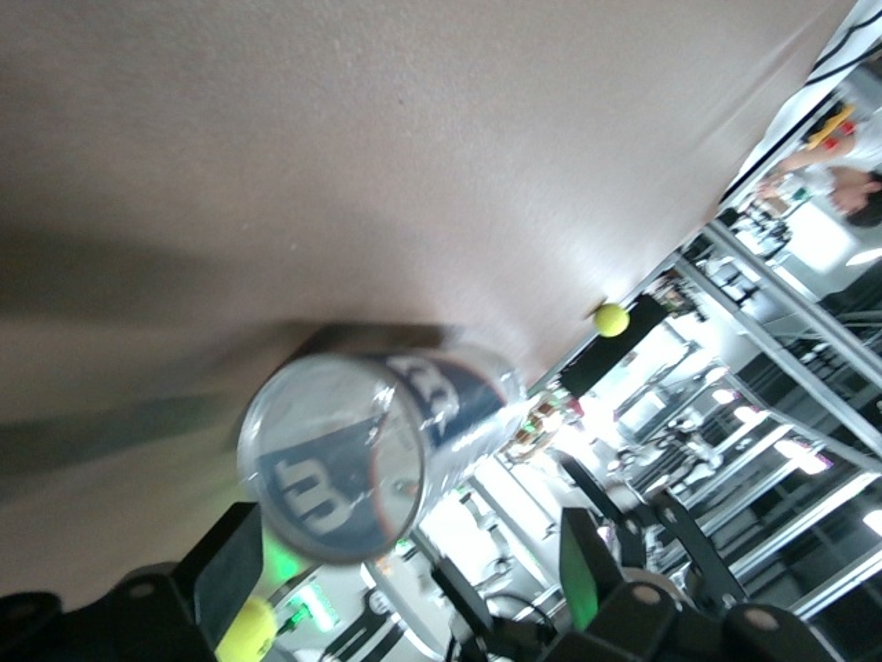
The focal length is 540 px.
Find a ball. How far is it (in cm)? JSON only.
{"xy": [611, 317], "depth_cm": 107.1}
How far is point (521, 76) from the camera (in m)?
0.16
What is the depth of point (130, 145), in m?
0.09
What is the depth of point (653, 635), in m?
0.10
